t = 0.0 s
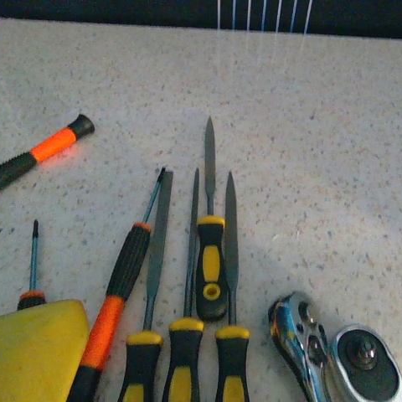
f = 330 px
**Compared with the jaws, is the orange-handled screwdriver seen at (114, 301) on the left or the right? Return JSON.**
{"value": "left"}

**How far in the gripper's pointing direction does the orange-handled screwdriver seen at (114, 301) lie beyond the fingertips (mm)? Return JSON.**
{"value_mm": 50}

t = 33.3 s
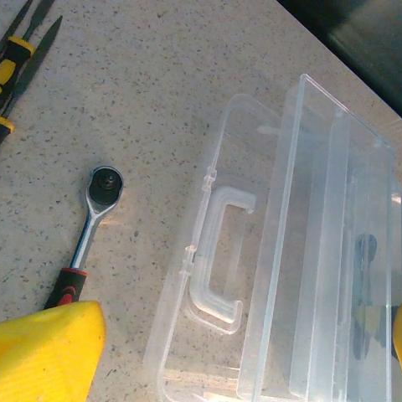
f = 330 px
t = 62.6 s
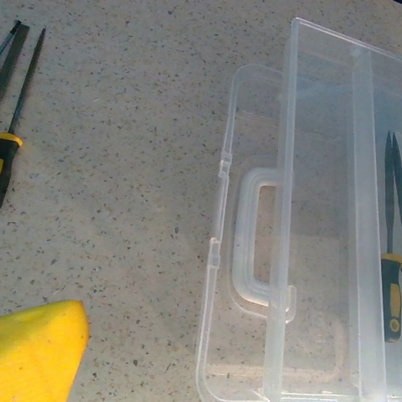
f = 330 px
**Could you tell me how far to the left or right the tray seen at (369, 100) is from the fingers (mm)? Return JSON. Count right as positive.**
{"right_mm": 84}

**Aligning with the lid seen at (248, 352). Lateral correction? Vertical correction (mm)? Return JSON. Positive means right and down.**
{"right_mm": 0, "down_mm": 160}

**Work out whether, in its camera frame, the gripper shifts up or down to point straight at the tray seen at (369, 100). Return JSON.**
{"value": "up"}

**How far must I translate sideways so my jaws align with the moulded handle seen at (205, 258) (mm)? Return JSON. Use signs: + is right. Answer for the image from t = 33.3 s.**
{"right_mm": -39}

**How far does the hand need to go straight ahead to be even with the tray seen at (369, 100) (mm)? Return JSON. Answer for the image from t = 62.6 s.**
{"value_mm": 168}

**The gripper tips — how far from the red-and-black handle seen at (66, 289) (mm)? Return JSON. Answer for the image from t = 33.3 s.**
{"value_mm": 177}

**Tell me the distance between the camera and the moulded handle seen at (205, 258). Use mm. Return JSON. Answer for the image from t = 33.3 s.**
{"value_mm": 300}

